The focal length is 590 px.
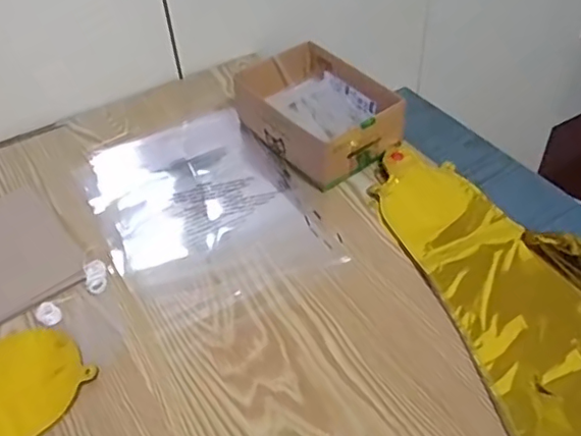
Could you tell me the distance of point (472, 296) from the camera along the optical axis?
21.91 inches

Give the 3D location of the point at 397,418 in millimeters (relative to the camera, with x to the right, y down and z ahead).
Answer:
(87, 164, 482)

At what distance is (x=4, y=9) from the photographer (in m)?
0.703

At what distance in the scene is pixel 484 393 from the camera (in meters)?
0.488

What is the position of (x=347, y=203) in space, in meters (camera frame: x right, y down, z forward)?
(0.064, -0.017, 0.662)

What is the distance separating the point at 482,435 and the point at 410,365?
0.263 ft

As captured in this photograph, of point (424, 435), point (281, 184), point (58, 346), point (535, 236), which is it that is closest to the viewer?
point (424, 435)

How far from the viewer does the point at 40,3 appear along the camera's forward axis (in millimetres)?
715

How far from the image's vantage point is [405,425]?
1.568 ft

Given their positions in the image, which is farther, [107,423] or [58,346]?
[58,346]

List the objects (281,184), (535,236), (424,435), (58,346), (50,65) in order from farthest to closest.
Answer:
(50,65), (281,184), (535,236), (58,346), (424,435)

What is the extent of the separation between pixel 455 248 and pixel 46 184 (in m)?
0.484

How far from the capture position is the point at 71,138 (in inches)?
30.67

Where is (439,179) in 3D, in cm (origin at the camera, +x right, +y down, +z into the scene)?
(17.1, -4.4, 67.1)

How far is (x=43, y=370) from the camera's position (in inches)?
20.50

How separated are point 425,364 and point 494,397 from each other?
62 mm

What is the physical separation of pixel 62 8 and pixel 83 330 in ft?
1.364

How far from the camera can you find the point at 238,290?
582 millimetres

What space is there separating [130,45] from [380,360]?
537 mm

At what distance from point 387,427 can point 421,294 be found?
5.48 inches

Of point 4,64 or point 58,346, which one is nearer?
point 58,346

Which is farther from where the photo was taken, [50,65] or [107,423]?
[50,65]

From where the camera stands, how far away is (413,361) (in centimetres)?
51.6
